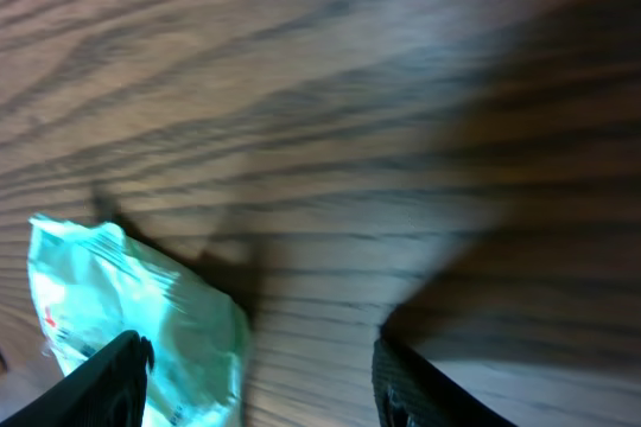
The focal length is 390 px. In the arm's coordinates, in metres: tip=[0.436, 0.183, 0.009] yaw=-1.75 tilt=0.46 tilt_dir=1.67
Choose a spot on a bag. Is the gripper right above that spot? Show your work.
Bag: pixel (110, 288)
Spot straight below the gripper: (293, 311)
Error right in the picture ≈ -0.052 m
Error up in the picture ≈ 0.001 m
Picture right, in the arm's axes = (cos(yaw), sin(yaw)) = (cos(-1.75), sin(-1.75)) = (-0.178, -0.984)
Picture up, in the arm's axes = (-sin(yaw), cos(yaw)) = (0.984, -0.178)
Move = error right × picture right + error up × picture up = -0.052 × (-0.178, -0.984) + 0.001 × (0.984, -0.178) = (0.010, 0.051) m
Target = tip + move = (0.436, 0.183) + (0.010, 0.051) = (0.446, 0.234) m
Distance to move = √(0.010² + 0.051²) = 0.052 m
Lined up (within 0.02 m)? 0.052 ≥ 0.02, so no
